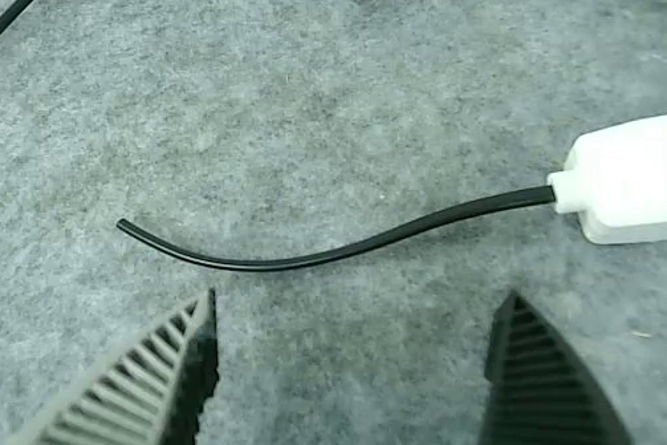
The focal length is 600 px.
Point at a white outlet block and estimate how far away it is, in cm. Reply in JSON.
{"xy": [639, 173], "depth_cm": 15.3}
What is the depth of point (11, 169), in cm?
21.4
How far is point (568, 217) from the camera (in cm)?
17.0
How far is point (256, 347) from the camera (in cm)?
16.9
